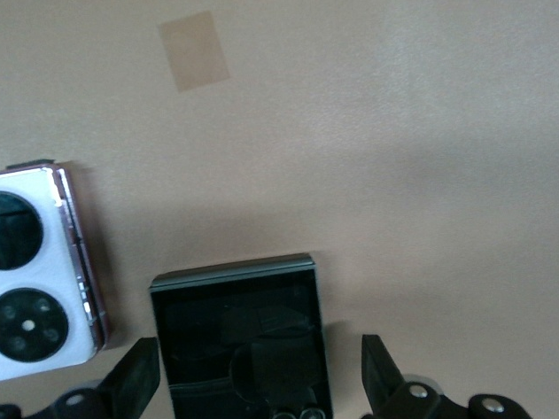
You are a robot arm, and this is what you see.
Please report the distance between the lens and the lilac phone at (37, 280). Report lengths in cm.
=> 14.1 cm.
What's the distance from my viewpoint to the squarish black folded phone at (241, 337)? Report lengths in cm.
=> 15.0 cm.
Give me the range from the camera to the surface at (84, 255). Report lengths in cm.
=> 15.0 cm.
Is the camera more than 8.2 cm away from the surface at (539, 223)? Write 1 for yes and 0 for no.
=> 1
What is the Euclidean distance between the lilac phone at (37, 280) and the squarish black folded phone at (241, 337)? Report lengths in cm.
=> 8.8 cm.
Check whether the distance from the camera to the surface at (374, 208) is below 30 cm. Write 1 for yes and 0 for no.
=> 1
